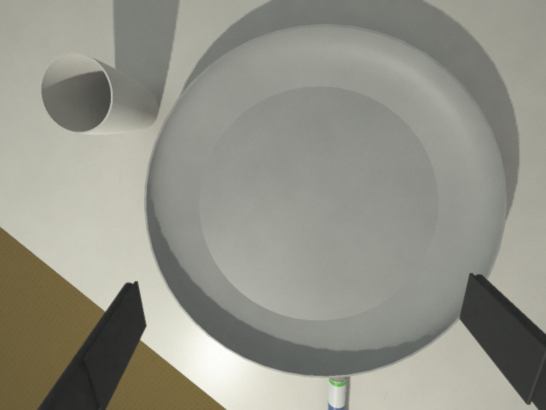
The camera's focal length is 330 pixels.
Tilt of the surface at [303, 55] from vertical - 61°
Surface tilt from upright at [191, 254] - 67°
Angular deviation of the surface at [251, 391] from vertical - 90°
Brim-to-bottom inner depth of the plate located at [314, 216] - 25mm
